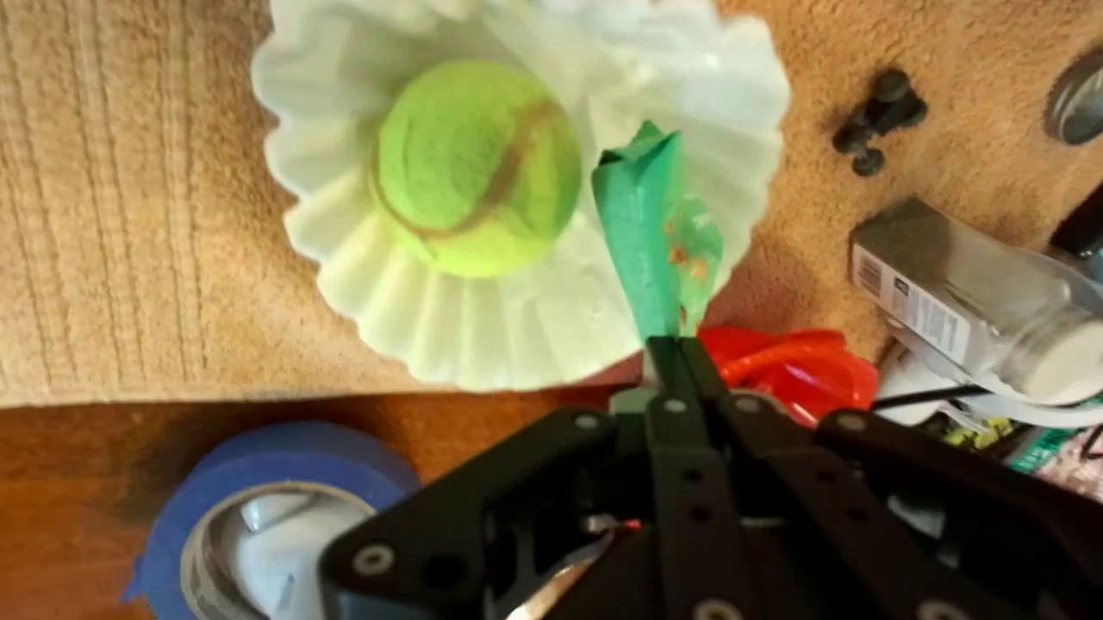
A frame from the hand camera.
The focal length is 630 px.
The yellow-green ball sits 16.6 centimeters from the camera.
Side to side, the width of the yellow-green ball is about 5.6 centimeters.
Judging by eye, the blue tape roll is 23.8 centimeters from the camera.
The picture puts the white plate at a depth of 22.2 centimeters.
